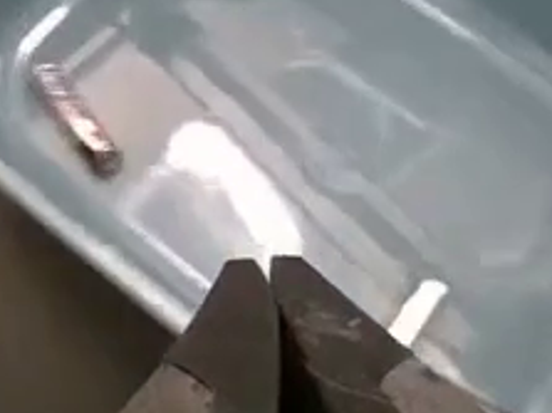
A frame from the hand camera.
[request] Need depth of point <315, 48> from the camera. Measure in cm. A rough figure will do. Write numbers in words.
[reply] twenty-nine centimetres
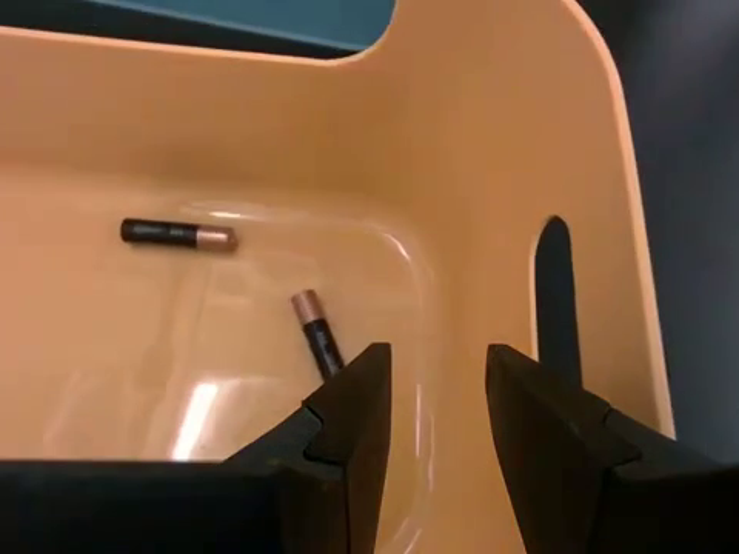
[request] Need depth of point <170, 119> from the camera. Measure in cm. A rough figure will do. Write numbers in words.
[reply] twenty centimetres
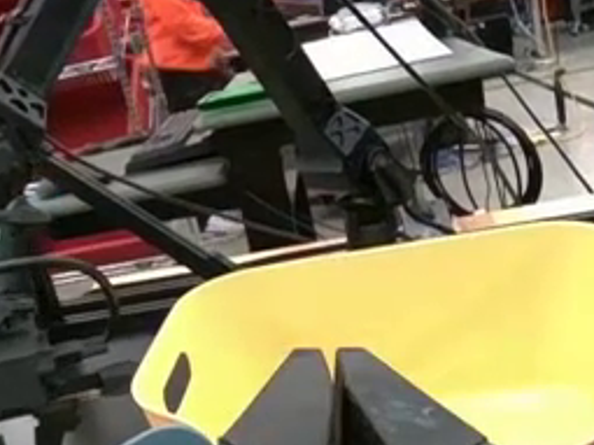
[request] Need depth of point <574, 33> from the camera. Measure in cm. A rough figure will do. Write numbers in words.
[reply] five hundred two centimetres
